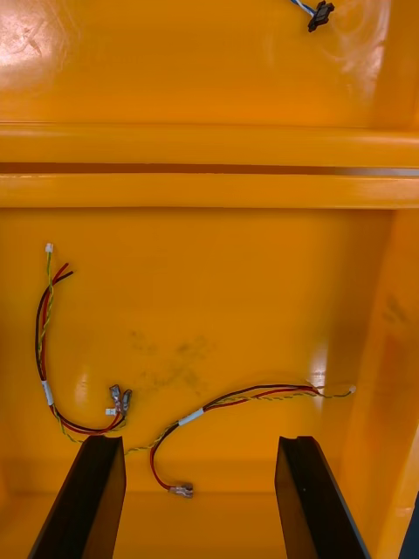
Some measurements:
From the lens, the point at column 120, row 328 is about 9.8 inches away.
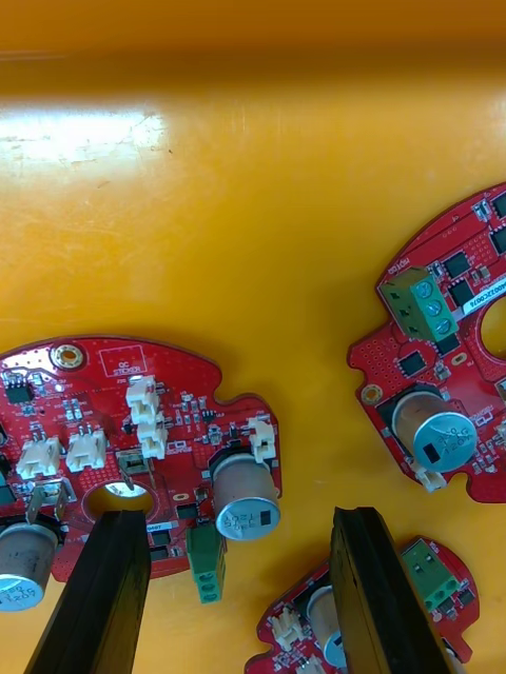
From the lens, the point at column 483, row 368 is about 4.4 inches away.
